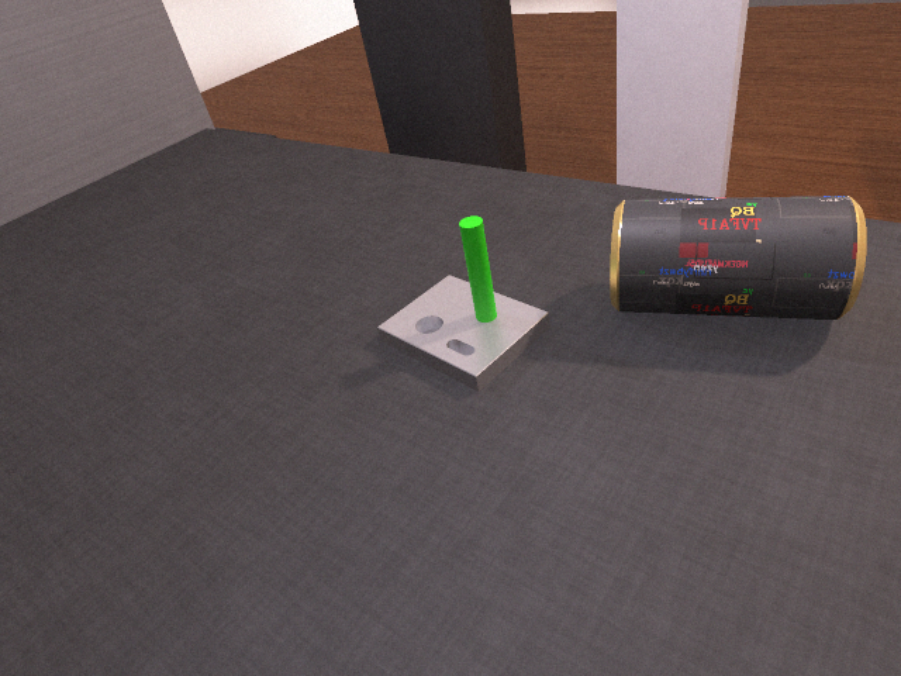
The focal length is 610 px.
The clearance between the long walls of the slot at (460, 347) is 9 mm.
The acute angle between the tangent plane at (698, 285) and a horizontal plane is 84 degrees.
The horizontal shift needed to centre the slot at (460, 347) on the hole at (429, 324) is 33 mm.
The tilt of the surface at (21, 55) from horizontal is 90 degrees.
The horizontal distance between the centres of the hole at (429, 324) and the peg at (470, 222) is 36 mm.
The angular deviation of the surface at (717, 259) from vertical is 30 degrees.
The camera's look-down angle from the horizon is 38 degrees.
